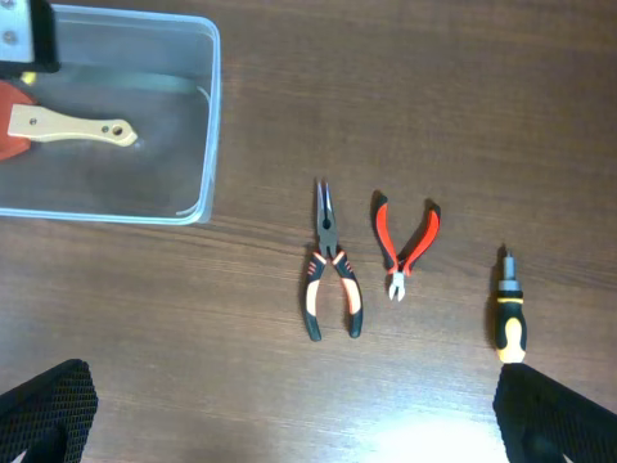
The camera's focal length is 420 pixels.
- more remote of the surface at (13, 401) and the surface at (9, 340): surface at (9, 340)
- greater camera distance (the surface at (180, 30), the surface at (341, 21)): surface at (341, 21)
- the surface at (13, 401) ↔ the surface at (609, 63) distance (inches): 24.9
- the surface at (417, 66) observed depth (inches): 19.0
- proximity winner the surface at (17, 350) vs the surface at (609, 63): surface at (17, 350)
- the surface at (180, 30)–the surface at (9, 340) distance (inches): 14.1
